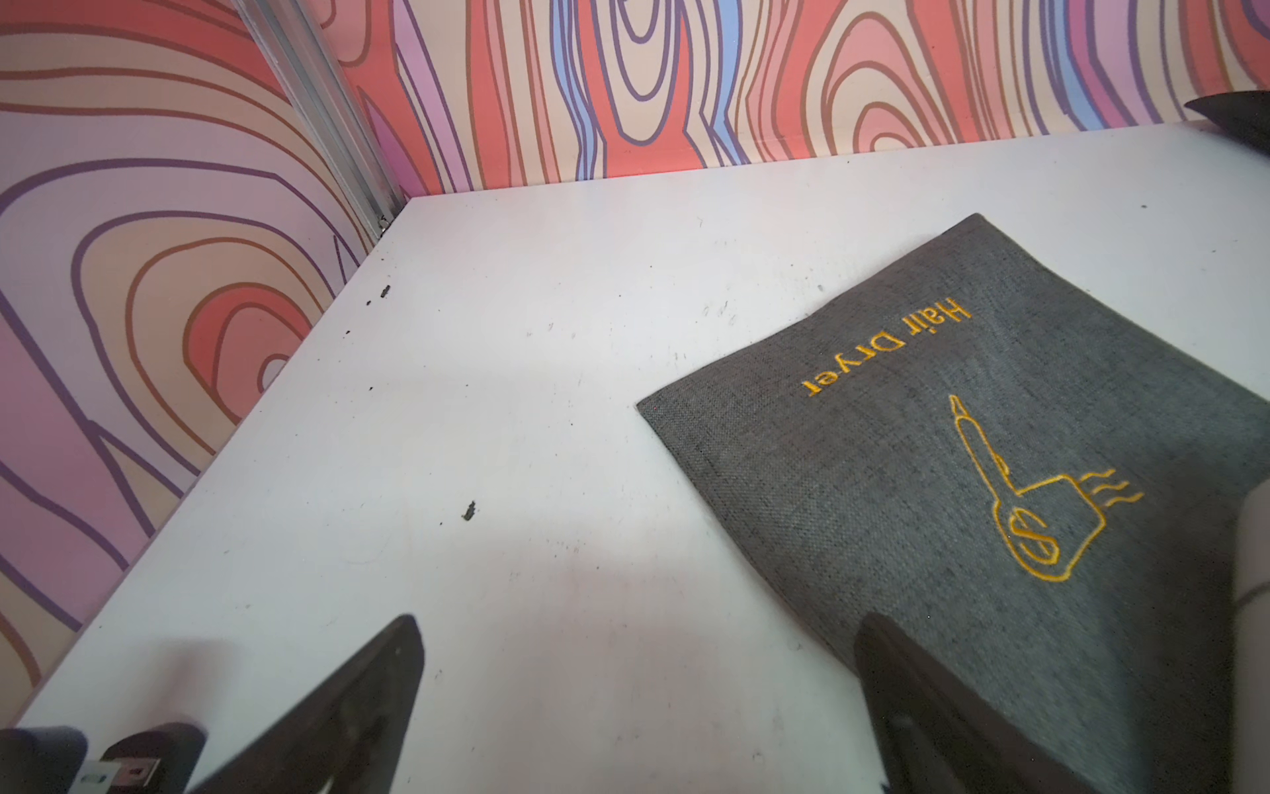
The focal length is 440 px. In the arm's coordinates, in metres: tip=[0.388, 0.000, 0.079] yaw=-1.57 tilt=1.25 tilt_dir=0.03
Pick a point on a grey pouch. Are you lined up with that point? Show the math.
Grey pouch: pixel (963, 461)
Spot straight below the gripper: (658, 714)
Offset right in the image ~ 0.112 m
Offset up in the image ~ 0.062 m
Image right, in the arm's axes = (cos(yaw), sin(yaw)) = (cos(-1.57), sin(-1.57)) = (0.001, -1.000)
Image up, in the arm's axes = (-sin(yaw), cos(yaw)) = (1.000, 0.001)
Move = offset right * image right + offset up * image up = 0.112 * (0.001, -1.000) + 0.062 * (1.000, 0.001) = (0.062, -0.112) m
Goal = tip + move = (0.388, 0.000) + (0.062, -0.112) = (0.450, -0.112) m
Length of the move = sqrt(0.062**2 + (-0.112)**2) = 0.128 m
Lined up (within 0.02 m)? 0.128 >= 0.02, so no
